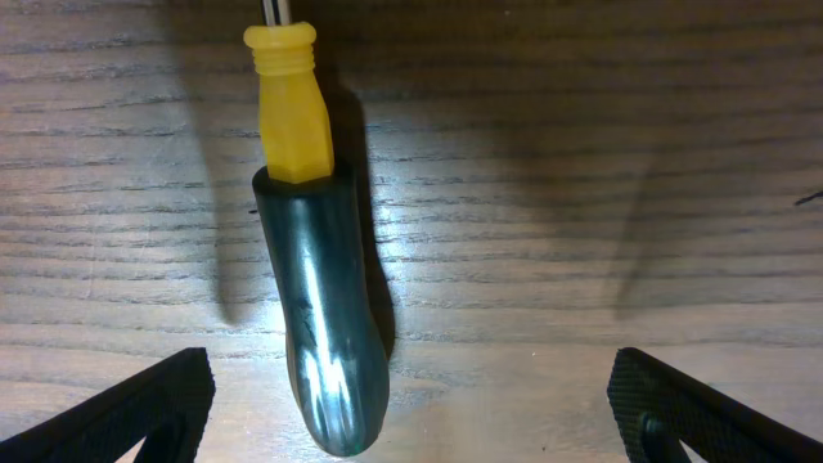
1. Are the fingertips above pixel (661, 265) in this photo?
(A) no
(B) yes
A
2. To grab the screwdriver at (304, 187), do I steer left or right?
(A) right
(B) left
B
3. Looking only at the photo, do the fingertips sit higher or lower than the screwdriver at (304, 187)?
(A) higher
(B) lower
B
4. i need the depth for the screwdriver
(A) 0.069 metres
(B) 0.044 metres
A
